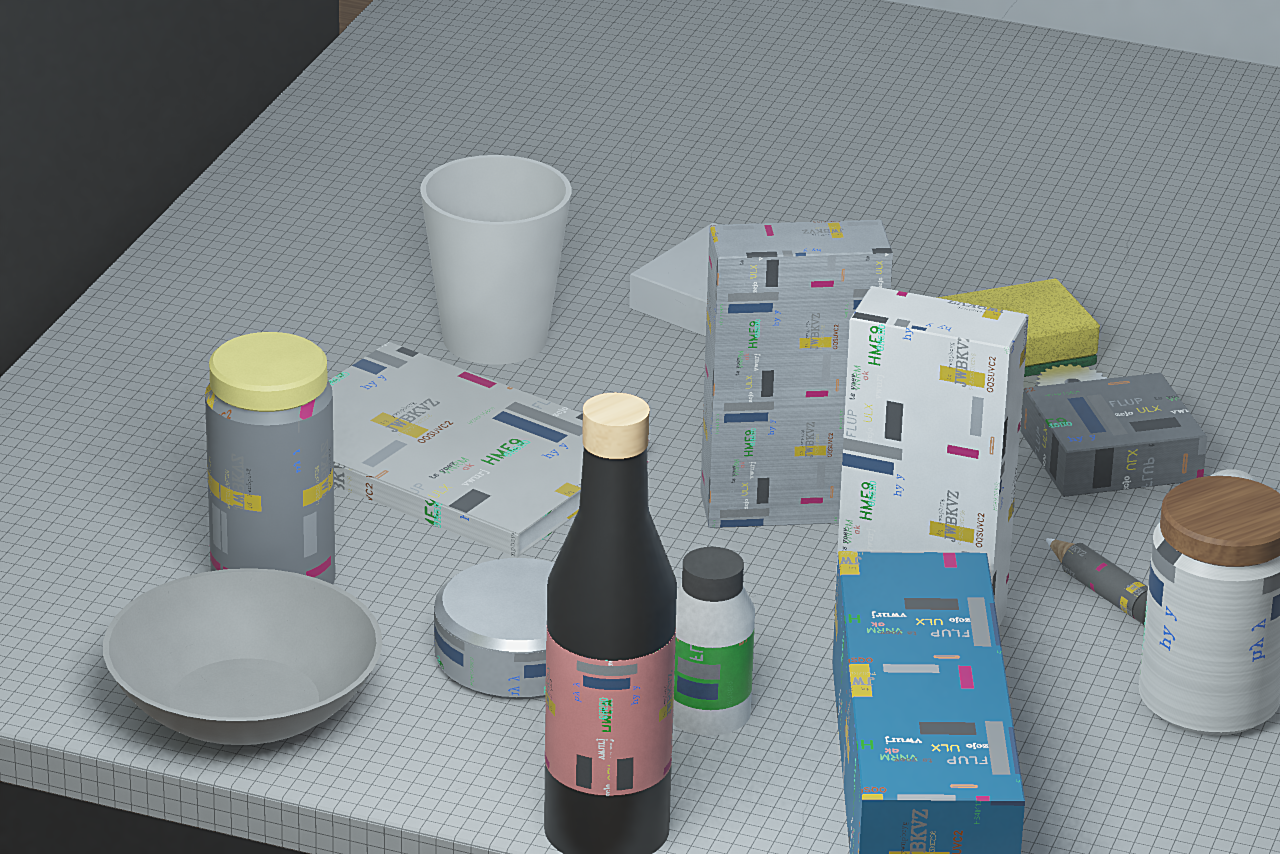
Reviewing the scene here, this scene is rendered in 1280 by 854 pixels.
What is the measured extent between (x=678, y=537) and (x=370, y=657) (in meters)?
0.232

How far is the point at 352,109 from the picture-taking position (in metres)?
2.775

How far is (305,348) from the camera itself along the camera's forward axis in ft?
7.334

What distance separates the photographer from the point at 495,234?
2.445 metres

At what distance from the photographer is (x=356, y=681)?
215.2 cm

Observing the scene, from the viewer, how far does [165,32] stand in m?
2.825

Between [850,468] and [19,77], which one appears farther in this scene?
[19,77]

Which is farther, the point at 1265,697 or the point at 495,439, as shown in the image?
the point at 495,439

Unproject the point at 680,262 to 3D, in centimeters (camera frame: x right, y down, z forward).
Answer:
(2.3, -9.5, 256.0)

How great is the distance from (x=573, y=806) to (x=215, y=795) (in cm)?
18.6

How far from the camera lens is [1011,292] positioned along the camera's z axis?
99.62 inches

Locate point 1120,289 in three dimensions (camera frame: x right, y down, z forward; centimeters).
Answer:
(28.1, -8.0, 259.3)

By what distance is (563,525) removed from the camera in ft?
7.718

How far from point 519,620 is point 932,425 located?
227 millimetres

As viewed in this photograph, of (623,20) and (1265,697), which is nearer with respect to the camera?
(1265,697)

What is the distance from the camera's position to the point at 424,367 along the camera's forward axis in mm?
2466

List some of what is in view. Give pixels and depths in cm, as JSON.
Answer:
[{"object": "box", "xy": [924, 706], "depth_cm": 209.1}, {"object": "bowl", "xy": [242, 653], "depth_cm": 222.9}]

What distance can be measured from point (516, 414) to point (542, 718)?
0.900 feet
